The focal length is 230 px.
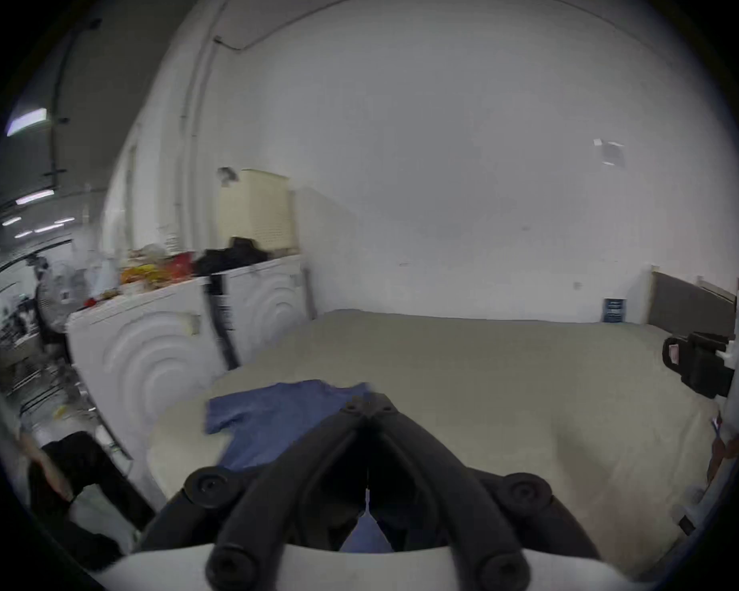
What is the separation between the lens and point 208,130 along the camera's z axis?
1.315 m

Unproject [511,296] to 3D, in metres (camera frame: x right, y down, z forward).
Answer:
(0.738, 0.004, 1.030)

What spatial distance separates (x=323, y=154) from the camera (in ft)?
3.976

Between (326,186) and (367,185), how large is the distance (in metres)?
0.266

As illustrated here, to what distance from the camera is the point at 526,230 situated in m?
0.932

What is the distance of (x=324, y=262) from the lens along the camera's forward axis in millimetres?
1389

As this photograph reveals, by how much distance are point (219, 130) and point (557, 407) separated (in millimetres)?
2696

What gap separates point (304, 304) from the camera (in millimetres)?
1312

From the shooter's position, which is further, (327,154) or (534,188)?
(327,154)

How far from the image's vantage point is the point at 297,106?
1.167 meters

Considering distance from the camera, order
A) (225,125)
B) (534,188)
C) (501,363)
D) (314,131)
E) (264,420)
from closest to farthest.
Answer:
(264,420) → (501,363) → (534,188) → (314,131) → (225,125)

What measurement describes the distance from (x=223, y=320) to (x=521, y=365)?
1.140 metres

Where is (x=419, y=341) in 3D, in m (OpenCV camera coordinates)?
(0.200, 0.183, 0.872)

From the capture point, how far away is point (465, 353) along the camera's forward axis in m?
0.737

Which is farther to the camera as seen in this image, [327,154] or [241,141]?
[241,141]

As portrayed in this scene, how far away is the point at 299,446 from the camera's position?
2.57 inches

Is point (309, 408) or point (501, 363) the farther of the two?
point (501, 363)

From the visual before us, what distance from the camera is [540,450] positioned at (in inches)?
11.71

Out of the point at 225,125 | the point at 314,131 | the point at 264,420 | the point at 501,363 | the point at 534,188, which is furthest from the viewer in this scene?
the point at 225,125

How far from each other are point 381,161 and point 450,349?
101.8 cm

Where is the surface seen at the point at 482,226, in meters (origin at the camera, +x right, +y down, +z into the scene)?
(0.564, -0.347, 1.018)

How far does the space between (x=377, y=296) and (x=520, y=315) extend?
0.813 m

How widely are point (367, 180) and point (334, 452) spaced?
4.279 ft
